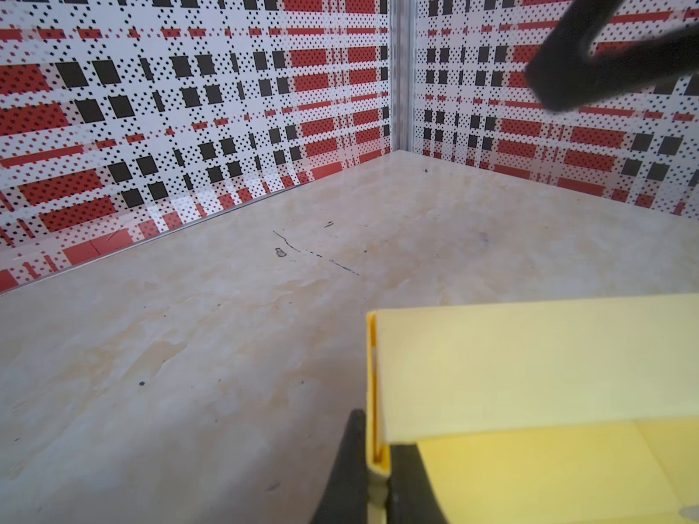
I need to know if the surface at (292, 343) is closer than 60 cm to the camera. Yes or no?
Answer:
yes
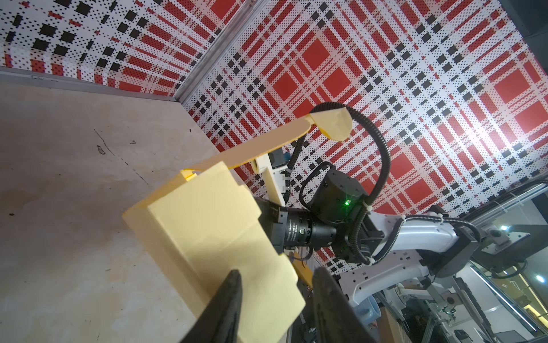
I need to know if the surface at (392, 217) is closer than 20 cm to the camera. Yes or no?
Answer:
no
